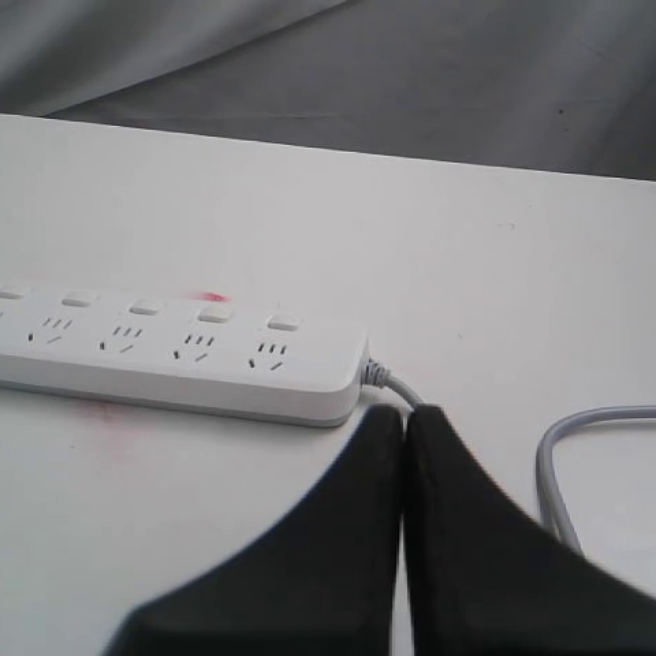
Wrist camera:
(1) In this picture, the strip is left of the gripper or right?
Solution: left
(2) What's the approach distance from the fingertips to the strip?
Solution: 9.7 inches
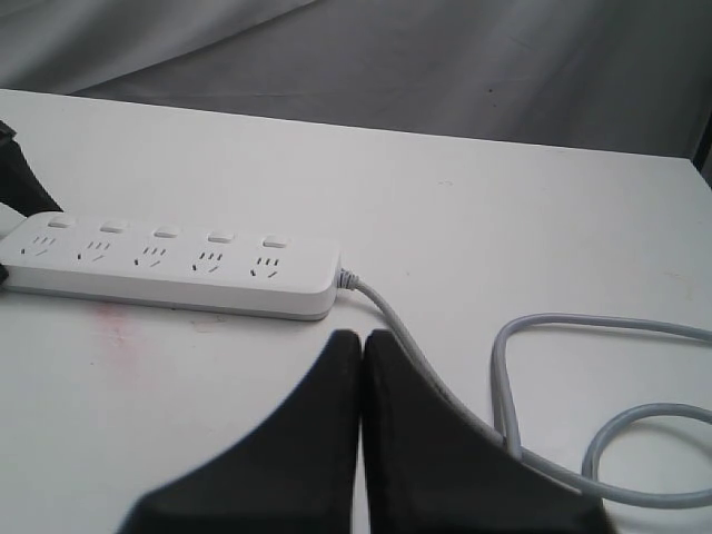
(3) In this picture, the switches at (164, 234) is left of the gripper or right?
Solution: left
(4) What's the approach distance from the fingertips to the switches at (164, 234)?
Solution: 11.9 inches
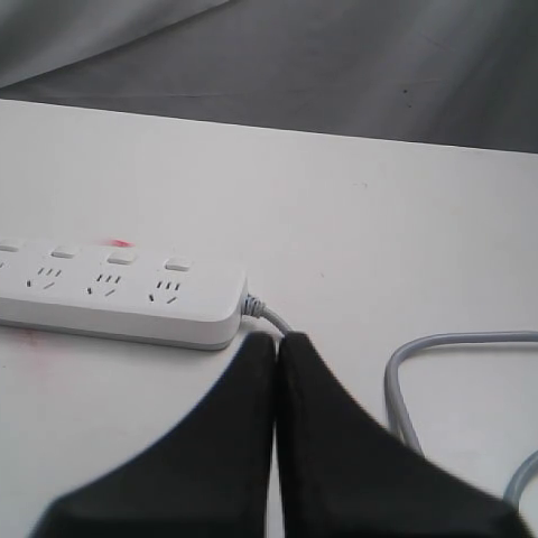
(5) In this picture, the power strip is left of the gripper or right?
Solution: left
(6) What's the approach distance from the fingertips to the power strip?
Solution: 9.8 inches
